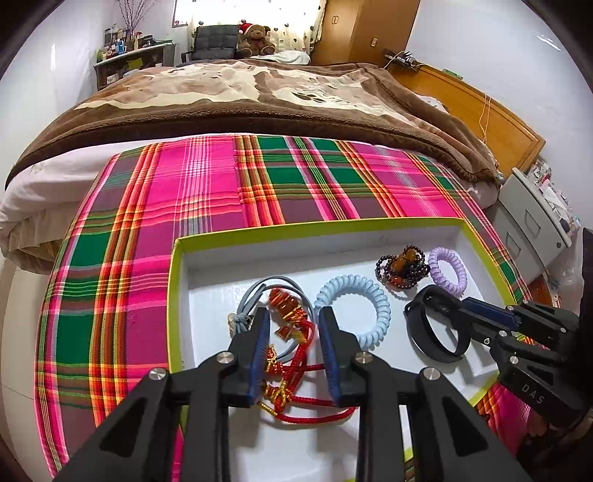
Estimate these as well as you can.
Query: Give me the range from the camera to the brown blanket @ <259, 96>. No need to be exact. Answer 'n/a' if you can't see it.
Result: Roughly 565 millimeters
